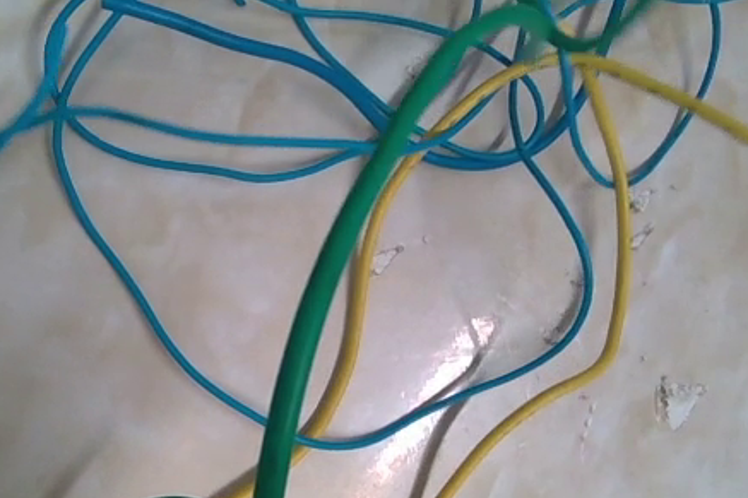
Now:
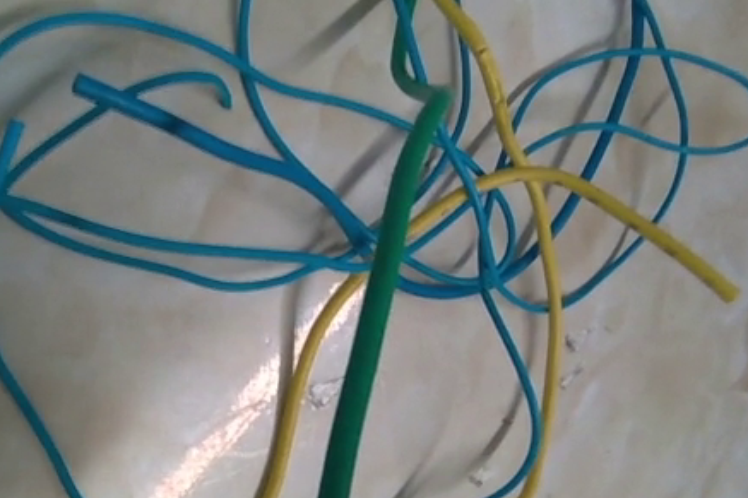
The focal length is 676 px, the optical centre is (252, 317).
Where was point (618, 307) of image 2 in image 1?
[683, 165]
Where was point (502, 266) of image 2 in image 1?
[531, 139]
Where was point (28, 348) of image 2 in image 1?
[114, 239]
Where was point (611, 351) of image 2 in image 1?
[685, 209]
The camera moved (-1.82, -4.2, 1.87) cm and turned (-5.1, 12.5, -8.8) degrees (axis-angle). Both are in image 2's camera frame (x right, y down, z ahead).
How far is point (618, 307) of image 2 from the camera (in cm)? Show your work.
Same point in image 1: (683, 165)
Lens distortion: small
With the camera's turn undone = (683, 165) rotated by (5.1, -12.5, 8.8) degrees = (525, 172)
Parallax in y = 172 - 307 = -135 px
Pixels from centre = 172 - 317 = -145 px
Depth = (focal length * move down - pixels from centre * move ahead) / parallax = (676 * (-4.2) - (-145) * 1.87) / (-135) = (-2839.2 - (-271.15)) / (-135) = -2568.05 / (-135) = 19.0 cm
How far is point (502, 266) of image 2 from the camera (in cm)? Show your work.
Same point in image 1: (531, 139)
Lens distortion: small
With the camera's turn undone = (531, 139) rotated by (5.1, -12.5, 8.8) degrees = (402, 120)
Parallax in y = 120 - 266 = -146 px
Pixels from centre = 120 - 317 = -197 px
Depth = (focal length * move down - pixels from centre * move ahead) / parallax = (676 * (-4.2) - (-197) * 1.87) / (-146) = (-2839.2 - (-368.39)) / (-146) = -2470.81 / (-146) = 16.9 cm
